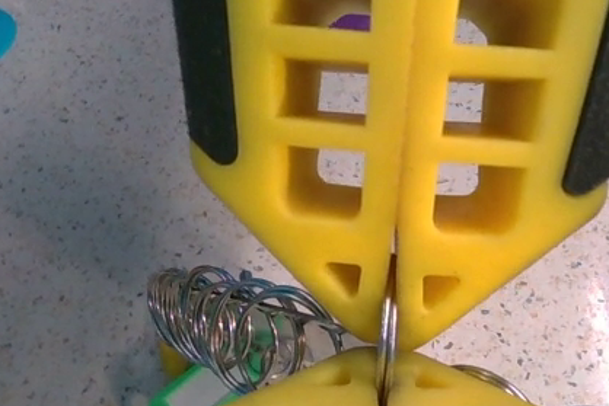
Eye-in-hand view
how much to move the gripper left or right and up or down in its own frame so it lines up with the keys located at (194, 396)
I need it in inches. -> left: 2.8 inches / down: 3.8 inches
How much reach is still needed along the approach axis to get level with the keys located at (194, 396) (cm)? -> 8.3 centimetres
